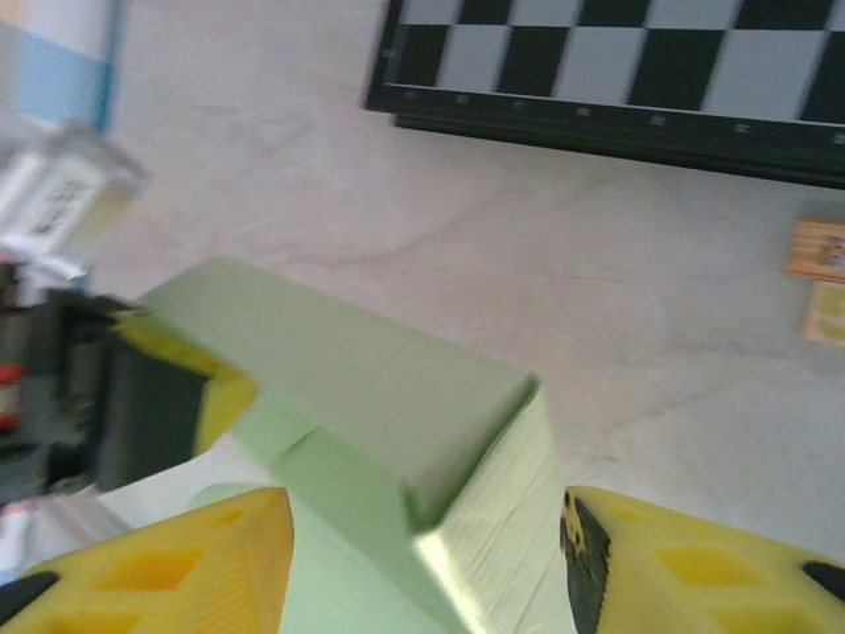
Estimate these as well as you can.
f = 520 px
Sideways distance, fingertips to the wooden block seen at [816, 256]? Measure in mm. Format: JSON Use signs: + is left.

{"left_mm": -198}

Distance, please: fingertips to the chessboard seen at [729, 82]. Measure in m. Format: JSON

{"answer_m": 0.270}

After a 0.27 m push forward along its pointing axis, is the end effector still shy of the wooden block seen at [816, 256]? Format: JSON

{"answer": false}

